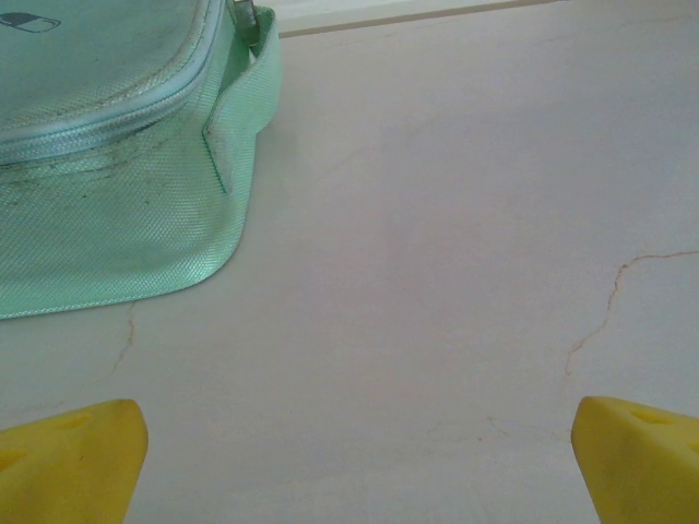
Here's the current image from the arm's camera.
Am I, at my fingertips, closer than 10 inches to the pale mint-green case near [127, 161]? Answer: Yes
